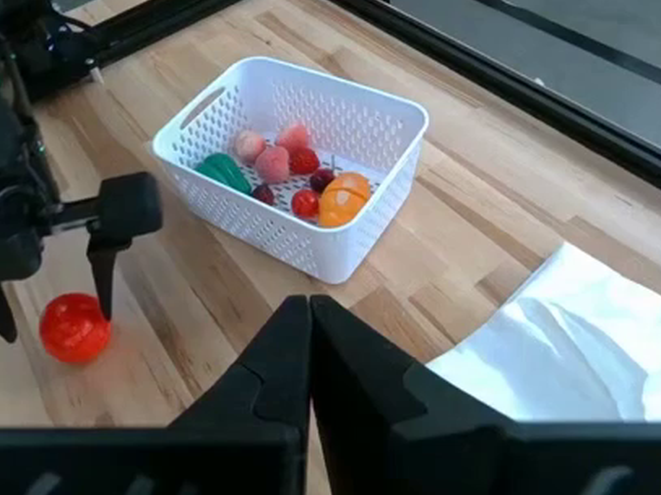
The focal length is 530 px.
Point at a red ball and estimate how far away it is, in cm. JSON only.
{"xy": [75, 325], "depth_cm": 39.4}
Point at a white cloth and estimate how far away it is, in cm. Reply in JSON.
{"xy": [590, 352], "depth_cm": 32.7}
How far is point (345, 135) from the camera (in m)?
0.480
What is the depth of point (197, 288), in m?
0.449
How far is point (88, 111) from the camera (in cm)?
63.1
